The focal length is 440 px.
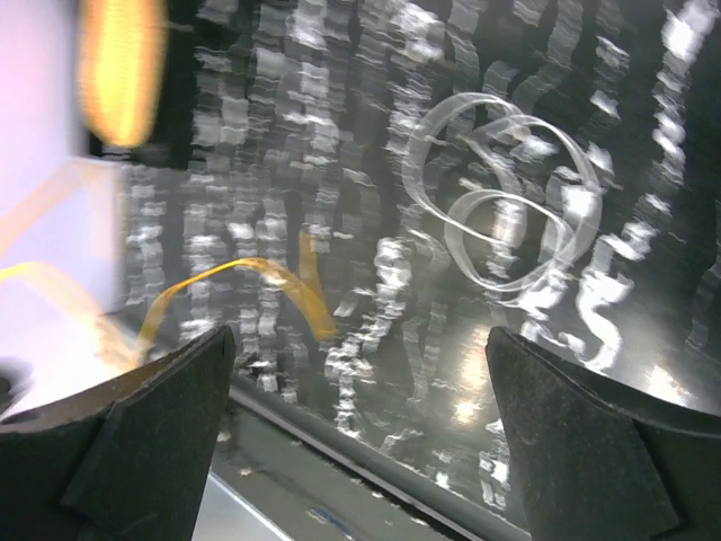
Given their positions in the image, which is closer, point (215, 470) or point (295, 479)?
point (295, 479)

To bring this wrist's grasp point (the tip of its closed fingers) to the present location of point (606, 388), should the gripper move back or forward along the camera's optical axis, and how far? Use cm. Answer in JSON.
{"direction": "back", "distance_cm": 6.0}

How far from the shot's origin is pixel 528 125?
31.7cm

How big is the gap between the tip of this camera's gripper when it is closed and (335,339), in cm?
30.5

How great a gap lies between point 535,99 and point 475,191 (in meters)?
0.076

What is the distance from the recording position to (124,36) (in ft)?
1.922

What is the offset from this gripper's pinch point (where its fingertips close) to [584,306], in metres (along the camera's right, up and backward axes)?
(0.153, -0.002, -0.154)

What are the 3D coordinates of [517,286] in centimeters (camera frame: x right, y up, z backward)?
(11.5, -0.9, -33.1)

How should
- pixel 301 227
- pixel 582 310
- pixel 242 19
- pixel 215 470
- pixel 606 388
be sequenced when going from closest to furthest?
pixel 606 388 → pixel 582 310 → pixel 301 227 → pixel 242 19 → pixel 215 470

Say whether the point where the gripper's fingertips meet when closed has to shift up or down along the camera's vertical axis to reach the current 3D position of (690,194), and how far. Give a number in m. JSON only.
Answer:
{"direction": "up", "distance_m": 0.068}

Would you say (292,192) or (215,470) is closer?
(292,192)

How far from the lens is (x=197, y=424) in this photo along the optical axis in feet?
0.375

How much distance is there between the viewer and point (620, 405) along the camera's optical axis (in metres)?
0.079

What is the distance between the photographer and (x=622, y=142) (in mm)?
282

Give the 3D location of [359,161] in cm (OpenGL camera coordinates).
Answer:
(-0.5, 10.6, -41.4)

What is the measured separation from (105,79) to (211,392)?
2.274 ft

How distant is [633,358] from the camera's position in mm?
287

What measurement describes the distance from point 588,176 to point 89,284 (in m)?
0.776

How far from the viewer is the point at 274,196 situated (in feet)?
1.609

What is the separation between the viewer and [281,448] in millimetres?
510

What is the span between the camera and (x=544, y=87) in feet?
1.014

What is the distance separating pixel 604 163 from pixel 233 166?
1.322 feet

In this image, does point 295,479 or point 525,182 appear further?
point 295,479

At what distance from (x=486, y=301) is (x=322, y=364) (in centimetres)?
19.5

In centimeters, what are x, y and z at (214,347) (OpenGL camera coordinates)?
(-4.3, -2.1, -12.7)

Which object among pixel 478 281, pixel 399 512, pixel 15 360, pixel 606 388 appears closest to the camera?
pixel 606 388

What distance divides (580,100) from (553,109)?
0.018m
